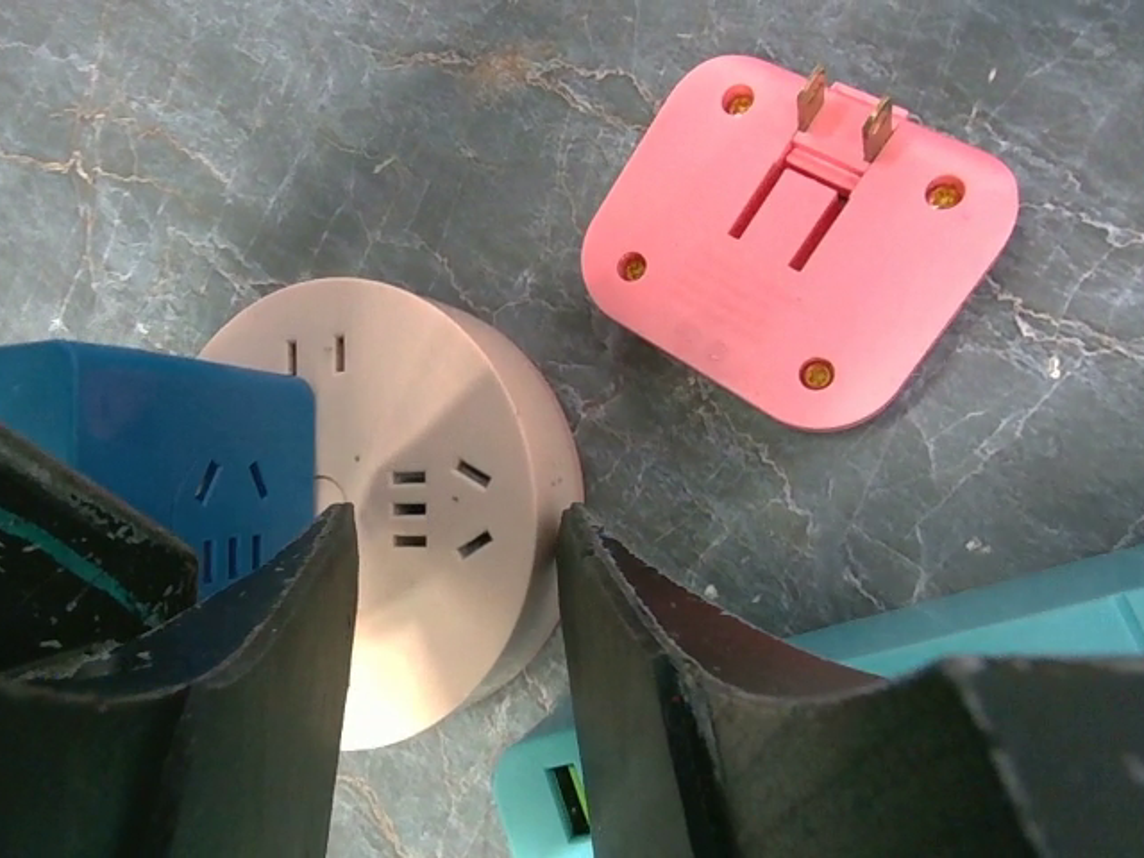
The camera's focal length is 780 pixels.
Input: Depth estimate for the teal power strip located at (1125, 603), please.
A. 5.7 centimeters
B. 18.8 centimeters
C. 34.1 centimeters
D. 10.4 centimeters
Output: D
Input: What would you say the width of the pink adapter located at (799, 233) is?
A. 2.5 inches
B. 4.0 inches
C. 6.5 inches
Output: A
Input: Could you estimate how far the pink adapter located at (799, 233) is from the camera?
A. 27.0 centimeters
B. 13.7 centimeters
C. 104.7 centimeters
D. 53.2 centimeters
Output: B
